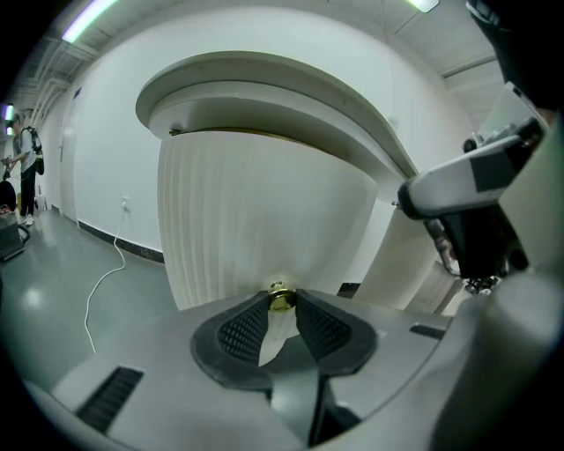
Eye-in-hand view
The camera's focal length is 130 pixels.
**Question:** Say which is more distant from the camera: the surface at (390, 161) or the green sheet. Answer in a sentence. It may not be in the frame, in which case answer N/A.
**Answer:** N/A

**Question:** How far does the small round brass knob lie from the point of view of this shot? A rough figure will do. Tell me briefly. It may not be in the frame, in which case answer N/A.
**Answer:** Somewhere near 4in.

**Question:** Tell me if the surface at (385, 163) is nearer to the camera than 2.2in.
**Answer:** no

